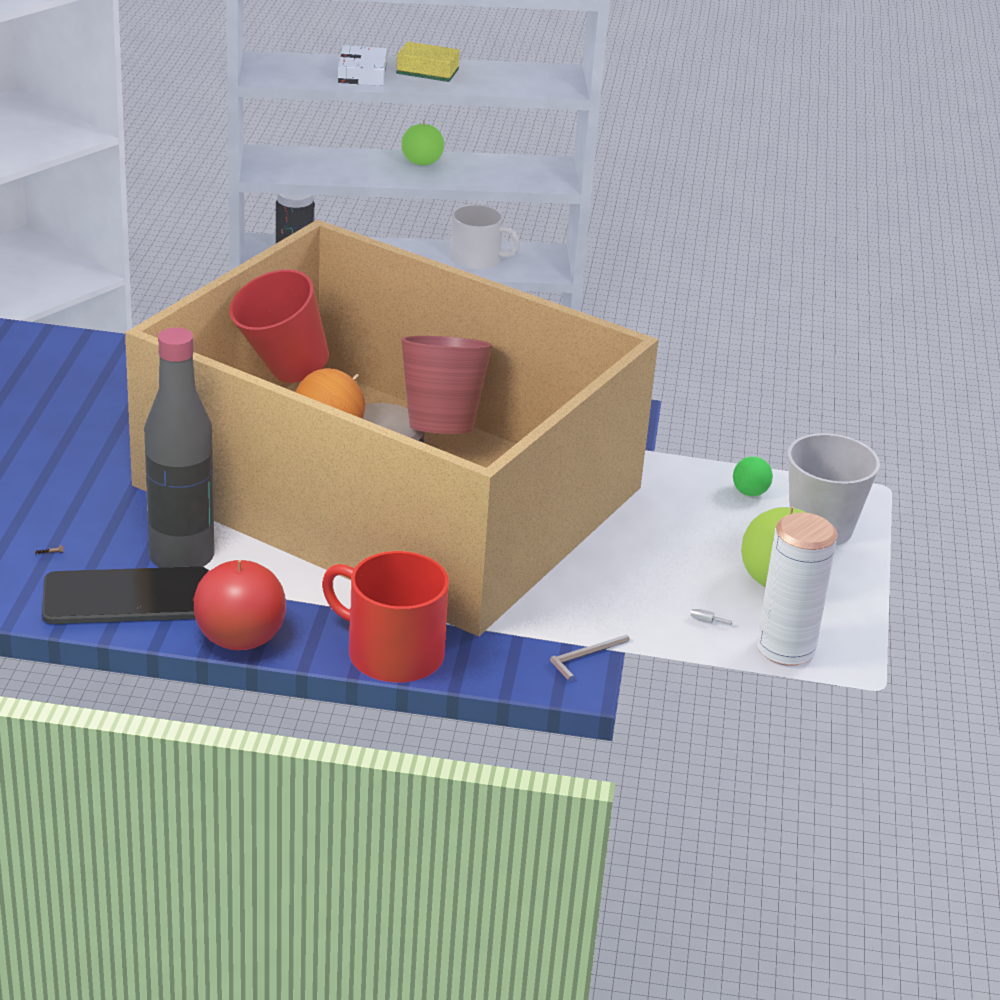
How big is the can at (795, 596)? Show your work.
Real span ≈ 13.9 cm
Edge pixels: (784, 664), (809, 513)
Span in pixels = √((809 − 784)² + (664 − 513)²) = 153 px
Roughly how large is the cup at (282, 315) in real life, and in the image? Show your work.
Real span ≈ 10.9 cm
Edge pixels: (255, 278), (321, 367)
Span in pixels = √((321 − 255)² + (367 − 278)²) = 111 px
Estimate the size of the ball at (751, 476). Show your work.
Real span ≈ 3.9 cm
Edge pixels: (732, 476), (772, 476)
Span in pixels = 772 − 732 = 40 px
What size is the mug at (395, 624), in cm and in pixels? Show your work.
Real span ≈ 11.5 cm
Edge pixels: (377, 554), (410, 681)
Span in pixels = √((410 − 377)² + (681 − 554)²) = 131 px
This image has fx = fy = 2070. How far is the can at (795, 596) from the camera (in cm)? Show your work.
Distance = focal length × real span / span in pixels = 2070 × 13.9 / 153 = 188.1 cm
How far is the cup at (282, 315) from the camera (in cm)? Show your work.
Distance = focal length × real span / span in pixels = 2070 × 10.9 / 111 = 203.3 cm
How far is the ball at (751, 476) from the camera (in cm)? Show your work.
Distance = focal length × real span / span in pixels = 2070 × 3.9 / 40 = 201.8 cm
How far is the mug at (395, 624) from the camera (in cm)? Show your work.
Distance = focal length × real span / span in pixels = 2070 × 11.5 / 131 = 181.7 cm
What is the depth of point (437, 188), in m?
3.447
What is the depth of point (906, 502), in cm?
339.2
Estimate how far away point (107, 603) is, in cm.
183.9
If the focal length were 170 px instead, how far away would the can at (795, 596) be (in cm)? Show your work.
Distance = focal length × real span / span in pixels = 170 × 13.9 / 153 = 15.4 cm
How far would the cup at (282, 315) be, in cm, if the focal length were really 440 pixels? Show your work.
Distance = focal length × real span / span in pixels = 440 × 10.9 / 111 = 43.2 cm
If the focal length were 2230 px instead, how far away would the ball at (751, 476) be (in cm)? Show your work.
Distance = focal length × real span / span in pixels = 2230 × 3.9 / 40 = 217.4 cm
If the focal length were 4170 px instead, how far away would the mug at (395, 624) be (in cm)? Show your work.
Distance = focal length × real span / span in pixels = 4170 × 11.5 / 131 = 366.1 cm
